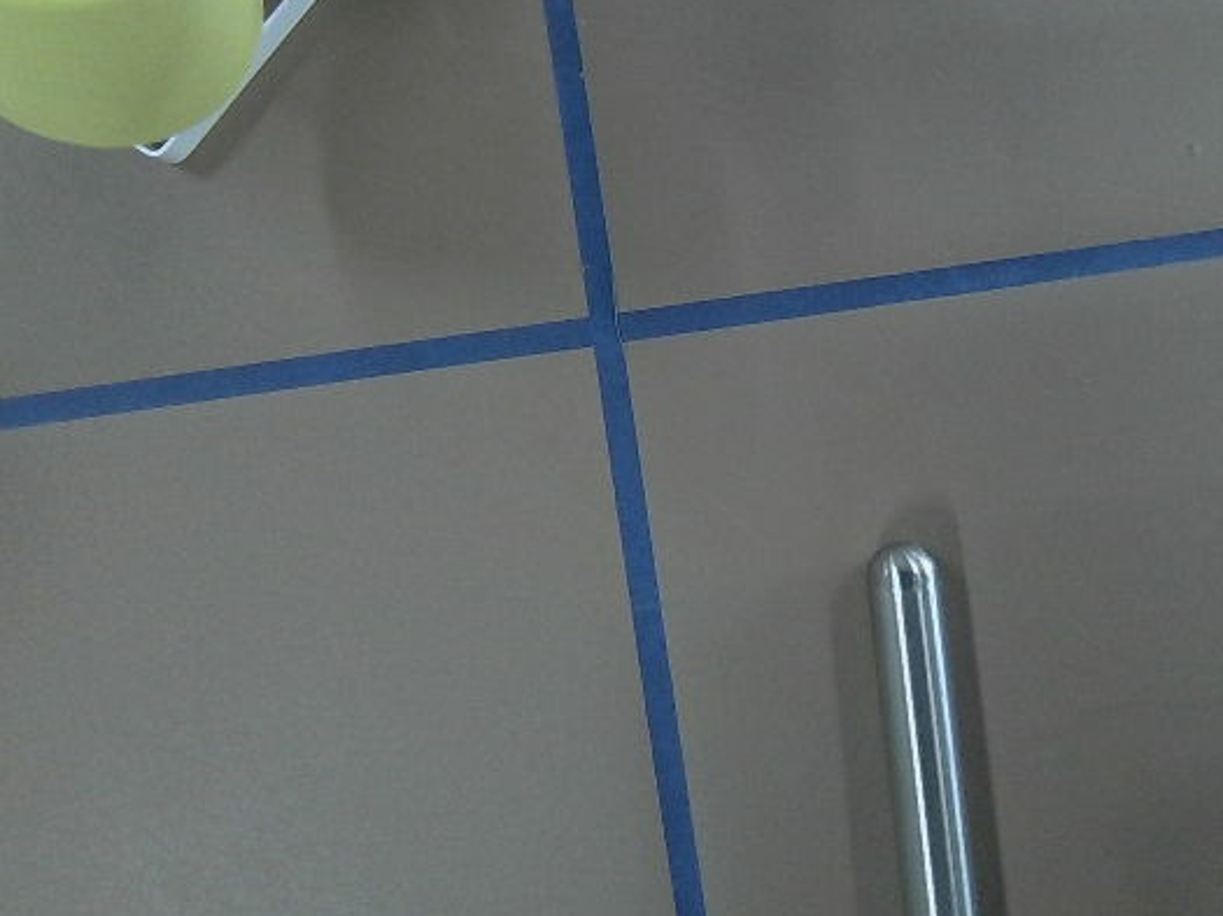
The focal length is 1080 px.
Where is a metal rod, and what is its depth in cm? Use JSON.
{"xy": [918, 709], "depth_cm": 35.5}
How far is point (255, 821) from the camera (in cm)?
35.3
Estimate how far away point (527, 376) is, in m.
0.356
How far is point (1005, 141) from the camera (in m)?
0.364
